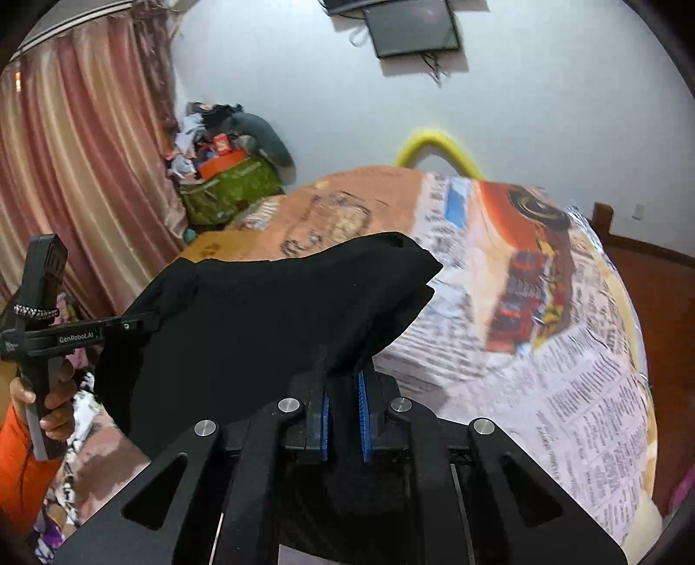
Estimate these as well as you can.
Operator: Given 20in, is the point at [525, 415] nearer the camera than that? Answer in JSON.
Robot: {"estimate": true}
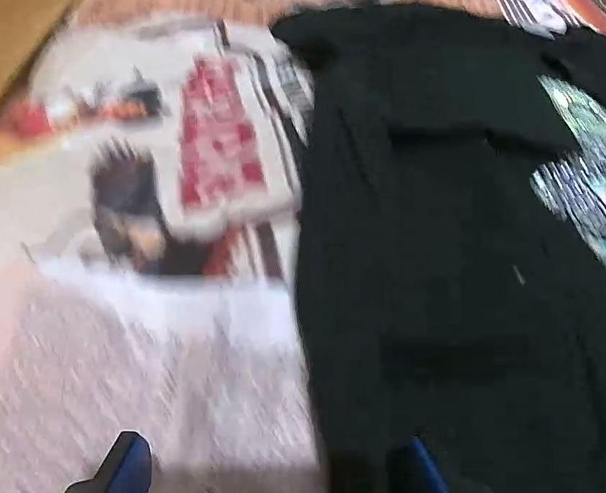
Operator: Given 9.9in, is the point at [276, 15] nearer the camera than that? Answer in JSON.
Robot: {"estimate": false}
